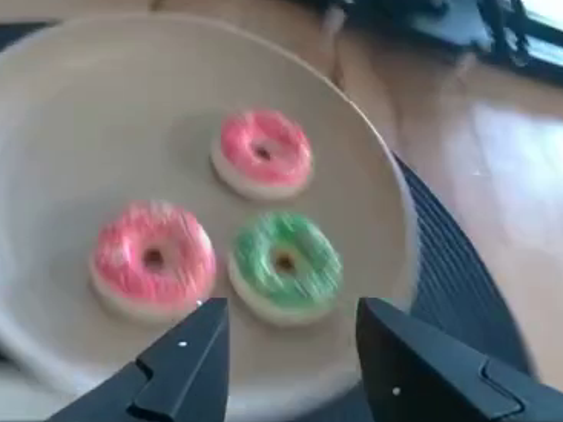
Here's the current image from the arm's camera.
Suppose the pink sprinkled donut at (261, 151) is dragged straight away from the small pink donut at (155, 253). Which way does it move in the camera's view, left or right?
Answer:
Right
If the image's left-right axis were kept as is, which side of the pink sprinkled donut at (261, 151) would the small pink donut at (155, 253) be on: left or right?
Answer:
Left
